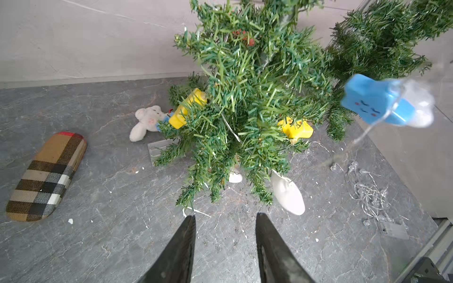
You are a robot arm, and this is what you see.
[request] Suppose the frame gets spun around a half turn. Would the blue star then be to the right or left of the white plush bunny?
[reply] Left
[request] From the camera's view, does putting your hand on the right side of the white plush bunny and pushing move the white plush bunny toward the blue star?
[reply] No
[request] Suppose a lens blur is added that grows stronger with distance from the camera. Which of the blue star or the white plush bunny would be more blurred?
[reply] The white plush bunny
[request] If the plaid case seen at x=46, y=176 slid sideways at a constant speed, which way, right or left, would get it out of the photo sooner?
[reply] Left
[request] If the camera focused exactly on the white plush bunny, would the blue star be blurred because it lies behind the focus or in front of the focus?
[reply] In front of the focus
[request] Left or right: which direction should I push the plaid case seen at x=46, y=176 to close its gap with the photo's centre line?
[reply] Right
